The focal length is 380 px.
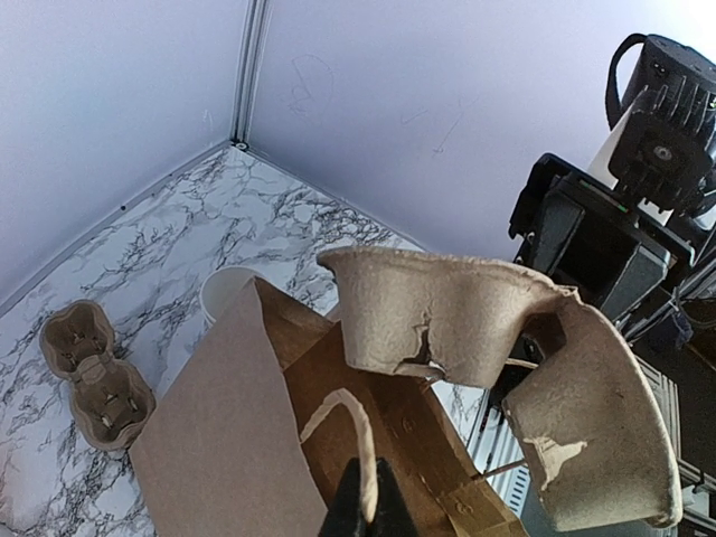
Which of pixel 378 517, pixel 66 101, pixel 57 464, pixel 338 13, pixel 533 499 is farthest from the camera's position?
pixel 338 13

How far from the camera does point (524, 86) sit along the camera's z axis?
531mm

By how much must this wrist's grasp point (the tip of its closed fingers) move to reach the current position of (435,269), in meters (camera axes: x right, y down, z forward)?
(0.024, -0.055, 0.039)

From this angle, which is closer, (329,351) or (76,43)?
(329,351)

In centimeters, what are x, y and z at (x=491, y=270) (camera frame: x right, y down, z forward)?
(4.3, -0.2, 12.3)

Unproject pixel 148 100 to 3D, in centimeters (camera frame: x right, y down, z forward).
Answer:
(-38.1, -30.8, 54.2)

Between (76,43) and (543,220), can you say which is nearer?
(543,220)

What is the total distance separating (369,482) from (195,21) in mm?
729

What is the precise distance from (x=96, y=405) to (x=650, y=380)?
1.102 m

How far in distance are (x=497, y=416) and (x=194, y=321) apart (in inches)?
19.51

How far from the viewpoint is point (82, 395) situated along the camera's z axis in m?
0.361

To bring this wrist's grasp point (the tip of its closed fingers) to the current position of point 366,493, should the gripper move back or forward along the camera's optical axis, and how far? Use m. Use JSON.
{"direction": "back", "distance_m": 0.020}

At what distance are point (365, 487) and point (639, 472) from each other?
0.089 meters

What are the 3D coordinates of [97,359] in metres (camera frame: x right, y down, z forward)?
(-0.337, 0.106, 0.388)

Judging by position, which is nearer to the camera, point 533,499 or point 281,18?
point 533,499

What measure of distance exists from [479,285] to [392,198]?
2.239ft

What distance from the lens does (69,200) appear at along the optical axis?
0.493 m

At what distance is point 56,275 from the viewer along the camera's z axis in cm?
47.7

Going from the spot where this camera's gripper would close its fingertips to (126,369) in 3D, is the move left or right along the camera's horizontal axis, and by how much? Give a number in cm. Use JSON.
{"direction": "left", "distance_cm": 29.7}

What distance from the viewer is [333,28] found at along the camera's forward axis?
0.603 meters

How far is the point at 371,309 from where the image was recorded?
14.3cm

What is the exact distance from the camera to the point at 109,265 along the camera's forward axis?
0.523 m

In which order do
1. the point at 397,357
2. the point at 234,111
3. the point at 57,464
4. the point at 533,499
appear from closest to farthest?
the point at 397,357 < the point at 57,464 < the point at 533,499 < the point at 234,111

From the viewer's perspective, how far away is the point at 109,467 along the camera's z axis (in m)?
0.353

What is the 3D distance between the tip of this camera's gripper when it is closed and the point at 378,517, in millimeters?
29

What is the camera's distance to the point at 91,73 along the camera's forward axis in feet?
1.317

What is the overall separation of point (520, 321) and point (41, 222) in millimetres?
671
